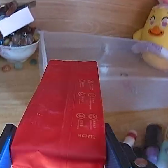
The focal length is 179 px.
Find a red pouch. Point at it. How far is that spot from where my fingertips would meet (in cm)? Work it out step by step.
Where the fingertips would meet: pixel (58, 128), depth ≈ 13.1 cm
Red pouch: pixel (64, 121), depth ≈ 10.9 cm
Ahead = object depth - fingertip depth = 10.9 - 13.1 = -2.2 cm
Right of the fingertips ≈ 0.4 cm
Down from the fingertips ≈ -1.1 cm
Straight-line distance = sqrt(ahead^2 + right^2 + down^2) = sqrt((-2.2)^2 + 0.4^2 + (-1.1)^2) = 2.5 cm
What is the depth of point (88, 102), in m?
0.127
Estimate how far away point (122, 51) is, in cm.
39.4
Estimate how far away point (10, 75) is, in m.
0.347
